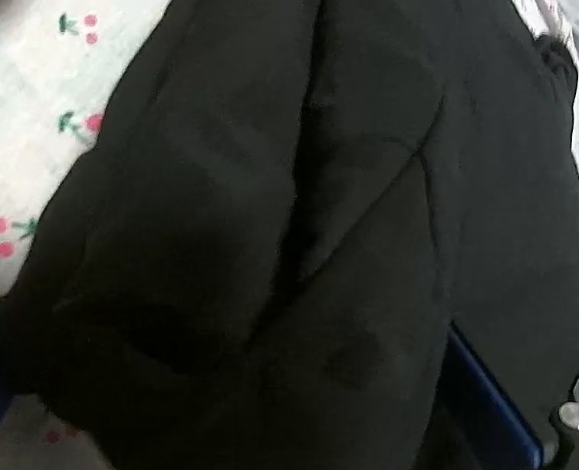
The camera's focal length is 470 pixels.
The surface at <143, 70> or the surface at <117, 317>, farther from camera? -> The surface at <143, 70>
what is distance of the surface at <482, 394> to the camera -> Approx. 0.082 m
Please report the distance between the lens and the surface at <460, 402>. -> Approx. 0.091 m
